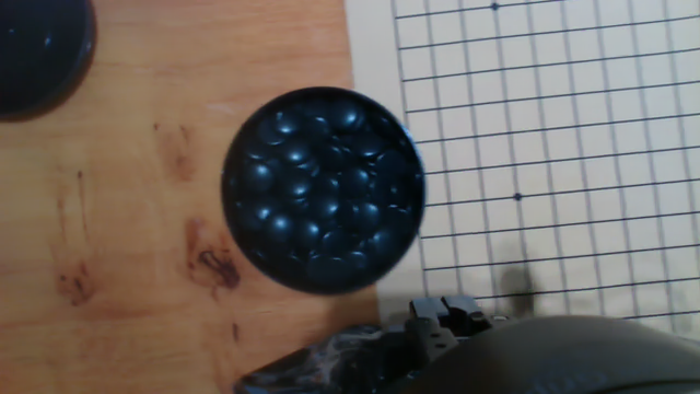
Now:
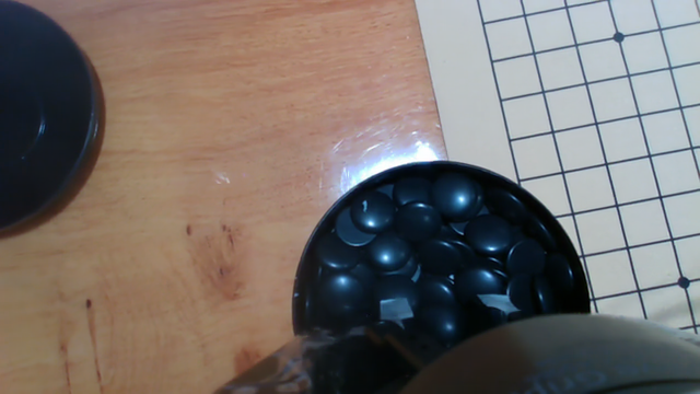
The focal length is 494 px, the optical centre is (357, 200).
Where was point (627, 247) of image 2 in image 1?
[479, 168]
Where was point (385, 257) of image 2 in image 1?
[293, 155]
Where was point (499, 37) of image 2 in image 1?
out of view
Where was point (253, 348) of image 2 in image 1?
[198, 217]
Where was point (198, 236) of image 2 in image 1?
[162, 133]
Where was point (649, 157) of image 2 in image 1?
[504, 102]
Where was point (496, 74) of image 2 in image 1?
[397, 28]
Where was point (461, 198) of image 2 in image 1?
[348, 116]
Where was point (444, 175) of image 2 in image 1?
[338, 99]
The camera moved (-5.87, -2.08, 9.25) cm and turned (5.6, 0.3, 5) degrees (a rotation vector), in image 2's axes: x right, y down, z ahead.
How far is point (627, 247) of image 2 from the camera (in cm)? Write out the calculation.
Same point in image 1: (479, 168)
Lens distortion: small
Without the rotation = (479, 168) rotated by (-5.6, -0.3, -5) degrees = (475, 206)
Shift in x = 475 - 627 = -152 px
Pixels from centre = 475 - 357 = 118 px
Depth = (focal length · move right - pixels from centre · move ahead) / shift = (494 · (-5.87) - 118 · 9.25) / (-152) = (-2899.78 - 1091.5) / (-152) = -3991.28 / (-152) = 26.3 cm
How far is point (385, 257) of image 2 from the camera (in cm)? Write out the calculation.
Same point in image 1: (293, 155)
Lens distortion: small
Without the rotation = (293, 155) rotated by (-5.6, -0.3, -5) degrees = (289, 209)
Shift in x = 289 - 385 = -96 px
Pixels from centre = 289 - 357 = -68 px
Depth = (focal length · move right - pixels from centre · move ahead) / shift = (494 · (-5.87) - (-68) · 9.25) / (-96) = (-2899.78 - (-629)) / (-96) = -2270.78 / (-96) = 23.7 cm
